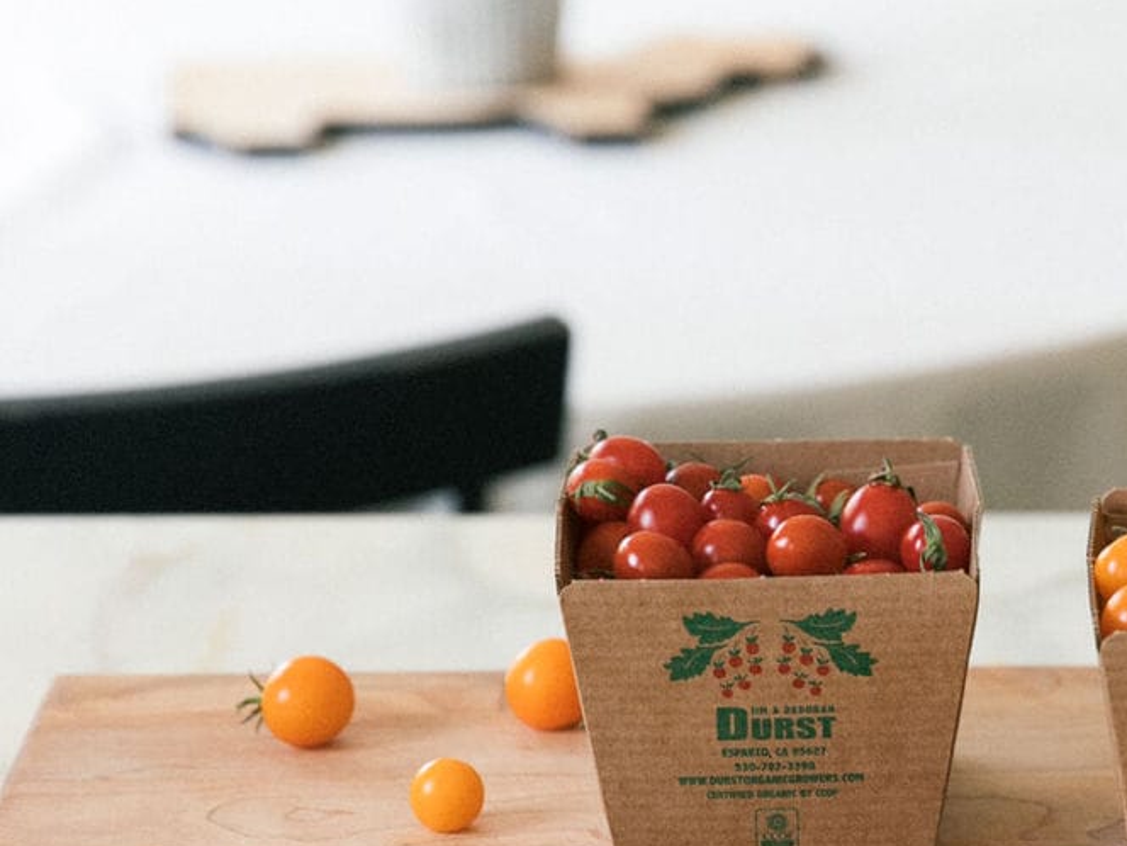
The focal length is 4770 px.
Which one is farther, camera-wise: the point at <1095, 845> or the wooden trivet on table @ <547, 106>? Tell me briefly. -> The wooden trivet on table @ <547, 106> is deeper.
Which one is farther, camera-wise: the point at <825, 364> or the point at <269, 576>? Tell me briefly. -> The point at <825, 364> is deeper.
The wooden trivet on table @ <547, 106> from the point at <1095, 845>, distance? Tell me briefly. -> Roughly 0.97 m.
